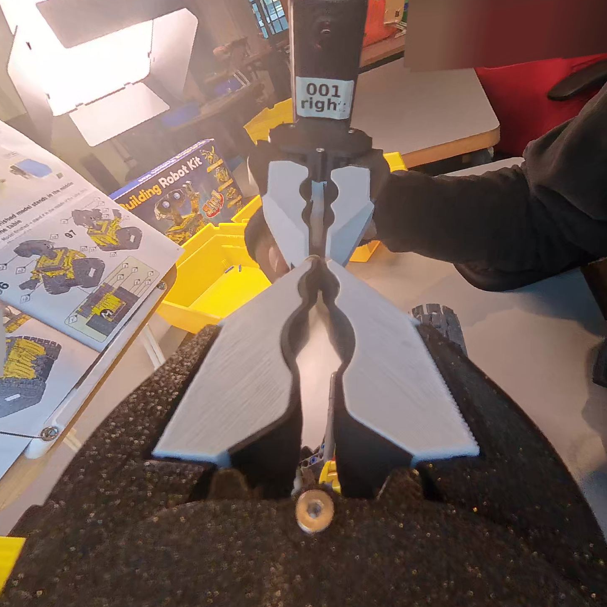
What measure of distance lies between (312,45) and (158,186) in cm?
57.3

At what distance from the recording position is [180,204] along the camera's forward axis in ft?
2.379

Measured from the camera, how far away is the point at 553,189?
0.320 m

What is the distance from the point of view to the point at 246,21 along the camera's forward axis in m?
4.482

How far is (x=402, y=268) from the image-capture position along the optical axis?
20.74 inches

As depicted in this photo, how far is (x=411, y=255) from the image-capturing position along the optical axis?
54.1 centimetres

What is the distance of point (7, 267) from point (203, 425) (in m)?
0.377

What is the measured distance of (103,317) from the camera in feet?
1.207

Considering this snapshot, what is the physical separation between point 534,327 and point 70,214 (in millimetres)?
543

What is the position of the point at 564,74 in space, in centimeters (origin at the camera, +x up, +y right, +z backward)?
(58.4, 66.5, -80.4)

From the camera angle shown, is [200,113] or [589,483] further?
[200,113]

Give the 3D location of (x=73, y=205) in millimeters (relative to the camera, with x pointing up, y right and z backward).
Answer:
(115, -268, -413)

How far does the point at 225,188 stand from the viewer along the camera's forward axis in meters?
0.786

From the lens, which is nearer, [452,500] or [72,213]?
[452,500]

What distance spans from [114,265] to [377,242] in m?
0.383

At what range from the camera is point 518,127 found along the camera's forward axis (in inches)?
36.87

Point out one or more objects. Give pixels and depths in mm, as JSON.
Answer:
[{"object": "open instruction booklet", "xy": [31, 255], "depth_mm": 356}, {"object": "printed kit box", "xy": [183, 190], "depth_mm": 723}, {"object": "yellow bin", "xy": [219, 277], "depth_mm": 743}]

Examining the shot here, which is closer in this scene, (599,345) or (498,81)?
(599,345)
